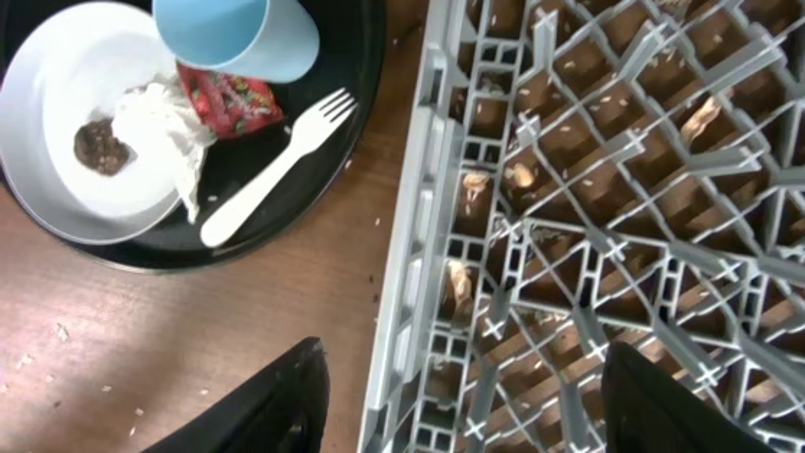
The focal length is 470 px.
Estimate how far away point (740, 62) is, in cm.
28.4
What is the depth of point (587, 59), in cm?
31.8
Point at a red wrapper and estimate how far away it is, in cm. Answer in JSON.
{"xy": [232, 100], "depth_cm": 34.2}
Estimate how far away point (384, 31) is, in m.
0.340
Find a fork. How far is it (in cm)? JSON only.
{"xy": [328, 113], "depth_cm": 34.3}
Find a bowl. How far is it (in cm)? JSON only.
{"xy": [94, 54], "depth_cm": 38.1}
